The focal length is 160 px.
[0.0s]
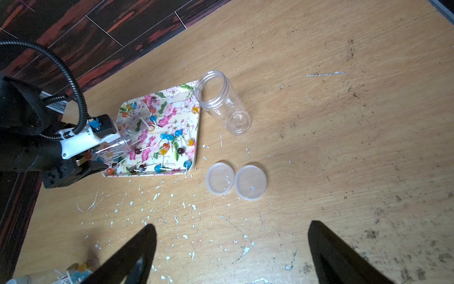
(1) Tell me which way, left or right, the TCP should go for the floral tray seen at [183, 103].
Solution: left
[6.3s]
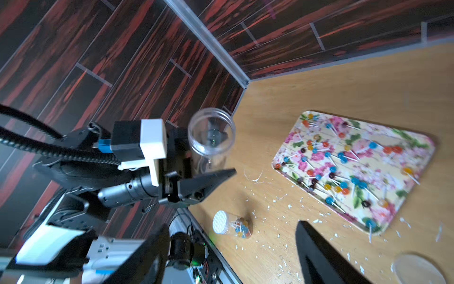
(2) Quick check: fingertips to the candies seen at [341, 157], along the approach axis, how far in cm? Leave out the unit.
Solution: 27.6
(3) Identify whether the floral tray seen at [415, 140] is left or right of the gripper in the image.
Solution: right
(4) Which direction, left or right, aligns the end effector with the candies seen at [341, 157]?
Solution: right
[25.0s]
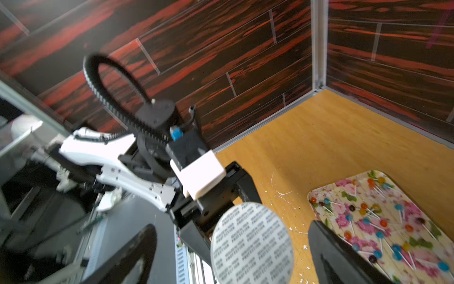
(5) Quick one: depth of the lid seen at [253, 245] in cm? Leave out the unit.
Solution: 10.2
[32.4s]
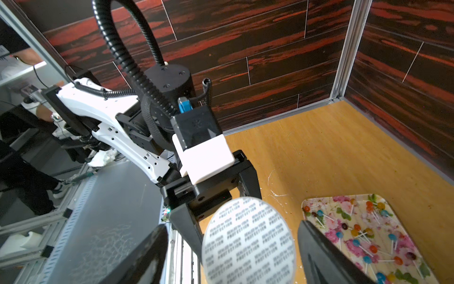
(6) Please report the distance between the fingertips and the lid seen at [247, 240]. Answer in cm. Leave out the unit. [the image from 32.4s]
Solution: 1.1
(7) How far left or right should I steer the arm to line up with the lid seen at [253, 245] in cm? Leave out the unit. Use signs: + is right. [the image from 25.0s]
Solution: +1.4
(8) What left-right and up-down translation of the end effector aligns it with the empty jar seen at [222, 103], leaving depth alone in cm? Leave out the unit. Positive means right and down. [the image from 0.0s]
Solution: (-1.2, -3.2)
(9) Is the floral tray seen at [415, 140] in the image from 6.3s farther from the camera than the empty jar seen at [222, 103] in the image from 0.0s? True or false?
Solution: True.
